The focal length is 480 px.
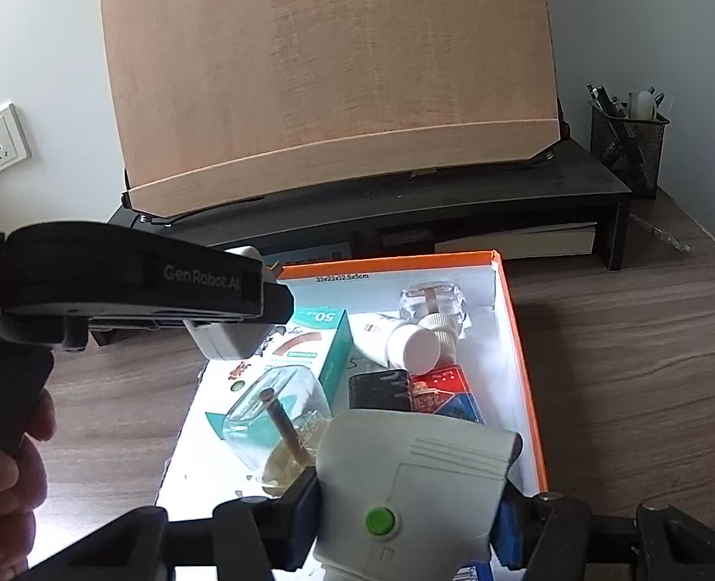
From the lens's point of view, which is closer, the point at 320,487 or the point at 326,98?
the point at 320,487

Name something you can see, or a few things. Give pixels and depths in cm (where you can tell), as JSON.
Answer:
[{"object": "mesh pen holder", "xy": [629, 134]}, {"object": "red pack", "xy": [445, 398], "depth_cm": 27.5}, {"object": "green button", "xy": [381, 522], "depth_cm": 10.7}, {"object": "wick", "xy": [278, 420], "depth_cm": 20.4}, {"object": "clear container", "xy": [432, 302]}, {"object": "teal carton", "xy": [322, 346], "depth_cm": 31.2}]

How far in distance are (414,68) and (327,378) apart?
26.4 cm

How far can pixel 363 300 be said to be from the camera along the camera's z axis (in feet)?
1.231

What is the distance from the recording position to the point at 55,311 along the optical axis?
110 mm

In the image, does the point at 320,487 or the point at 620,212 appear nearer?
the point at 320,487

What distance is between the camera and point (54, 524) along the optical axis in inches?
10.47

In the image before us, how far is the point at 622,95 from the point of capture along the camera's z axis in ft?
1.638

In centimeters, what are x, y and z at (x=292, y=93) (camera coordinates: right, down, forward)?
(-5.7, -17.0, 38.9)

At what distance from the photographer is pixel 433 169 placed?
1.312 feet

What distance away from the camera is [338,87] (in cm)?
38.6

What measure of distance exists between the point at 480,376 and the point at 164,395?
0.787ft

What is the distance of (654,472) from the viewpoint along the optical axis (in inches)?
8.94

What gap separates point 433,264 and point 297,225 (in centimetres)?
10.7

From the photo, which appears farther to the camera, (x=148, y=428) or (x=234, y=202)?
(x=234, y=202)

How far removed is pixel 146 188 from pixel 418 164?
241 mm

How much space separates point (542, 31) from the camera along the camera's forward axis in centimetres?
35.7

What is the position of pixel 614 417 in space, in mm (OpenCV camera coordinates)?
(162, 76, 266)
